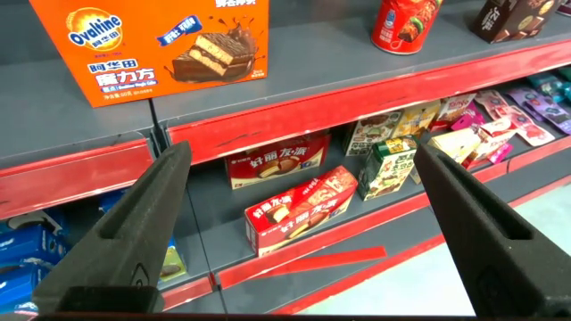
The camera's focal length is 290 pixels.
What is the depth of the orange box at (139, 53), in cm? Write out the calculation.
True size ≈ 18.8 cm
Opposite edges: (60, 53), (267, 53)
Size in the image = 267 - 60 = 207 px
Distance = focal length × true size / size in the image = 290 × 18.8 / 207 = 26.3 cm
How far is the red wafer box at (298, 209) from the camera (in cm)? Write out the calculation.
True size ≈ 26.0 cm
Opposite edges: (247, 235), (356, 181)
Size in the image = √((356 - 247)² + (235 - 181)²) = 122 px
Distance = focal length × true size / size in the image = 290 × 26.0 / 122 = 61.8 cm
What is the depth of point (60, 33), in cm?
23.0
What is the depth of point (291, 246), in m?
0.639
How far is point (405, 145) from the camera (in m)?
0.629
